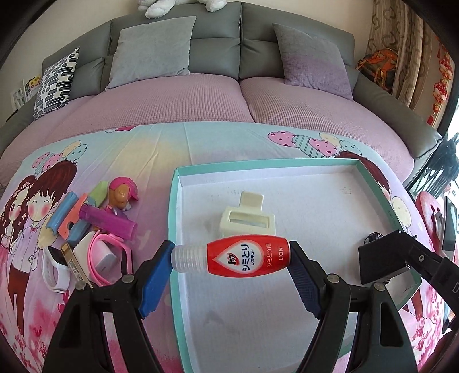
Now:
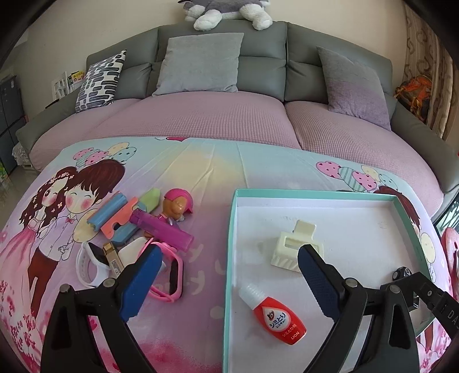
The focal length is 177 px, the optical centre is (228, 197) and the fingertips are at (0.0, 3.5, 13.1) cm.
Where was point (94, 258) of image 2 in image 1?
[54, 261]
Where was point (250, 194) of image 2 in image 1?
[192, 171]
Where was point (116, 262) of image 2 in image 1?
[72, 261]
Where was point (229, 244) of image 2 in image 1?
[169, 226]
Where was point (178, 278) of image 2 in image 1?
[127, 268]
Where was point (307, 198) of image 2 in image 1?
[254, 168]
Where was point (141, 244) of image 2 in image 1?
[90, 238]
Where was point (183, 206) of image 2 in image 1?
[125, 193]
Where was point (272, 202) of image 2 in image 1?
[218, 177]
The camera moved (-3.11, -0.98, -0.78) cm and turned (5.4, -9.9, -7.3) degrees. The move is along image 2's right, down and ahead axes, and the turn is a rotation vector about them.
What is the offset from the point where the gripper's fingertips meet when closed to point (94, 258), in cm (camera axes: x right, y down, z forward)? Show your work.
Same point in image 1: (54, 261)
Lens distortion: too large to triangulate
Depth ≈ 14.5 cm
Right of the camera ≈ -14.9 cm
Down from the camera ≈ 6.7 cm
From the fingertips = (right, down, depth) - fingertips = (-14.9, 6.7, 14.5) - (0.0, 3.5, 13.1) = (-14.9, 3.2, 1.4) cm
Between the fingers? no
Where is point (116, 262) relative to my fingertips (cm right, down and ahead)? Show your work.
Same point in image 1: (72, 261)
Lens distortion: too large to triangulate
Depth ≈ 15.7 cm
Right of the camera ≈ -12.5 cm
Down from the camera ≈ 7.2 cm
From the fingertips = (right, down, depth) - fingertips = (-12.5, 7.2, 15.7) - (0.0, 3.5, 13.1) = (-12.5, 3.7, 2.6) cm
Between the fingers? no
